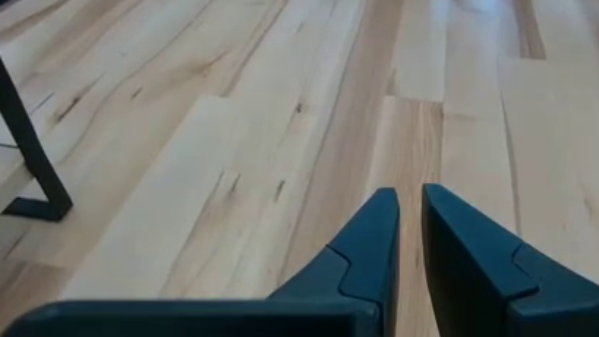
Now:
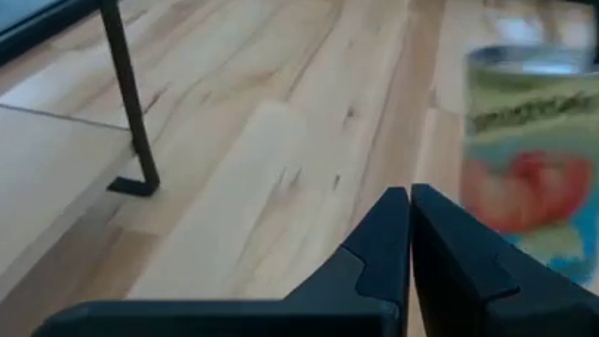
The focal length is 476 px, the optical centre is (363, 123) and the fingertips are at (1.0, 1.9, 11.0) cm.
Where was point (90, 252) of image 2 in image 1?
out of view
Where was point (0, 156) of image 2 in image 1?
out of view
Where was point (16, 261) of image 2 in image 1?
out of view
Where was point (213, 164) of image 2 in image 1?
[136, 176]
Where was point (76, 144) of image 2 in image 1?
out of view
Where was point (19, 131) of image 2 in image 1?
out of view
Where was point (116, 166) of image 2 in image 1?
[6, 192]
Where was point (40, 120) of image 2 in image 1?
out of view
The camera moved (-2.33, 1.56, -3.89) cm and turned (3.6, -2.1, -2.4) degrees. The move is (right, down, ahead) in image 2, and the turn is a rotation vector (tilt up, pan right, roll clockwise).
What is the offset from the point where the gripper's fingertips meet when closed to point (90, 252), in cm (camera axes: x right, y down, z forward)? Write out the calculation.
In image 1: out of view, so can't triangulate
Estimated depth ≈ 26.3 cm
Right of the camera ≈ -15.3 cm
Down from the camera ≈ 7.2 cm
From the fingertips = (right, down, depth) - fingertips = (-15.3, 7.2, 26.3) - (1.0, 1.9, 11.0) = (-16.3, 5.3, 15.3) cm
Between the fingers? no
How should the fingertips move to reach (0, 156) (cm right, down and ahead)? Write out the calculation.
In image 1: out of view, so can't triangulate
Estimated depth ≈ 25.4 cm
Right of the camera ≈ -19.6 cm
Down from the camera ≈ 1.8 cm
From the fingertips = (right, down, depth) - fingertips = (-19.6, 1.8, 25.4) - (1.0, 1.9, 11.0) = (-20.6, -0.1, 14.4) cm
Between the fingers? no
